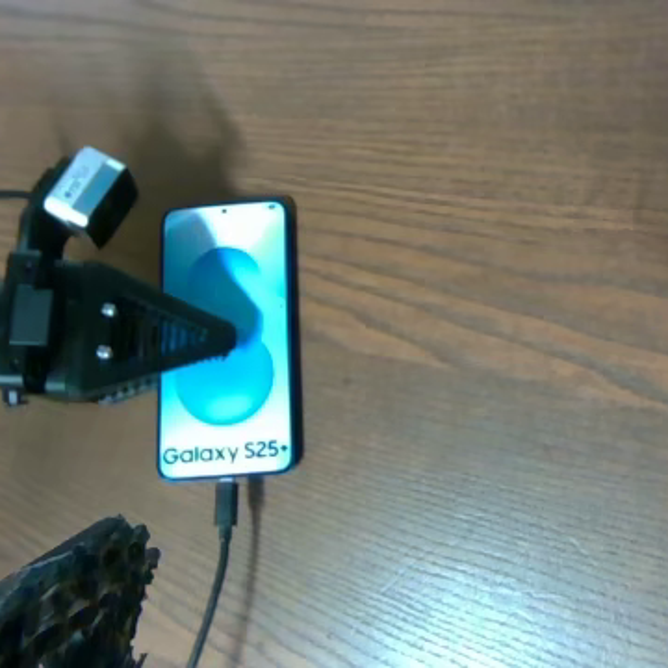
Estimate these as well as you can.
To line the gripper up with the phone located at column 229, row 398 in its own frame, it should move 107 mm left and 102 mm down.
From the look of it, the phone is 334 mm from the camera.
